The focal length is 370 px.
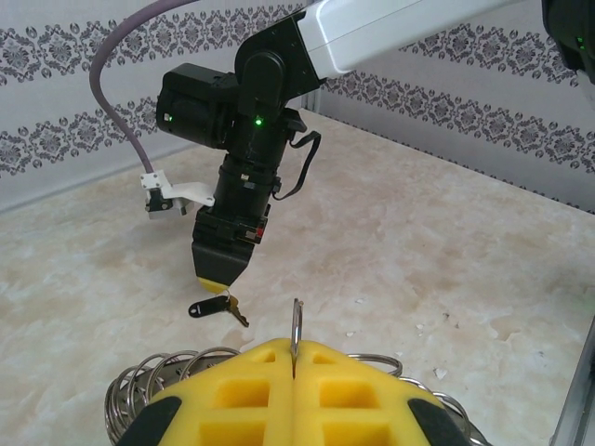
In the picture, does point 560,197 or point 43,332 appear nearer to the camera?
point 43,332

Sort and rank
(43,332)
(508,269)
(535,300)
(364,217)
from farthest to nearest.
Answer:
(364,217) → (508,269) → (535,300) → (43,332)

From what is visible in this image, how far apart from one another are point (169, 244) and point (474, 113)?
0.645 meters

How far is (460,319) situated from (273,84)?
0.335 metres

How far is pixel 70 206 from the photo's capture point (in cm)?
57.5

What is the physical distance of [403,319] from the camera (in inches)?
16.59

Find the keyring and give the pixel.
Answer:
(158,383)

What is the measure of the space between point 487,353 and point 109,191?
0.597 meters

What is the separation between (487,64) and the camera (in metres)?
0.688

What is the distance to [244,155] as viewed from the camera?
32.0cm

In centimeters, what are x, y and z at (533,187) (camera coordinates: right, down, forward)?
(48.1, -7.7, 72.0)

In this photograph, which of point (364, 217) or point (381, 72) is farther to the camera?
point (381, 72)

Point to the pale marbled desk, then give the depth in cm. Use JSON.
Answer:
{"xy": [446, 269], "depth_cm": 49.0}

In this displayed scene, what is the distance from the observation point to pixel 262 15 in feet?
2.621

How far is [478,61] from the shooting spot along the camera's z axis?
2.291 feet

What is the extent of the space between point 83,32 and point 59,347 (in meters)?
0.482

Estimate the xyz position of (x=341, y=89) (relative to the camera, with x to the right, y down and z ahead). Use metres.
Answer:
(0.130, -0.354, 0.945)

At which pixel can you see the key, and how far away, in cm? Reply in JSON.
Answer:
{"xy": [208, 308], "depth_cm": 42.1}

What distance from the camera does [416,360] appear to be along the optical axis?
14.93 inches

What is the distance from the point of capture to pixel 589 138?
627 millimetres
